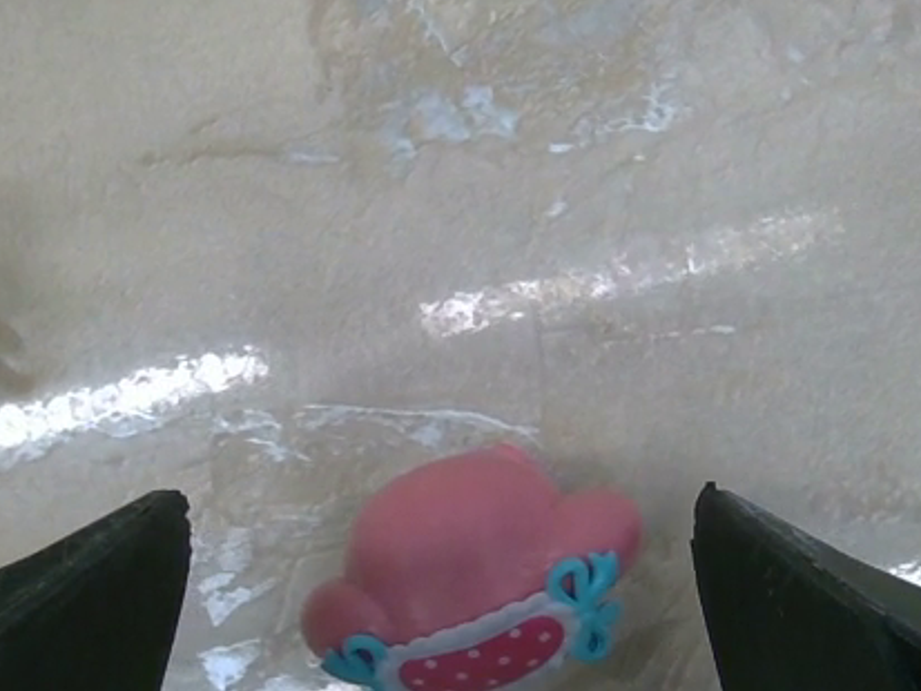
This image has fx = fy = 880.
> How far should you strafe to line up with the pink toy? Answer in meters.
right 0.006
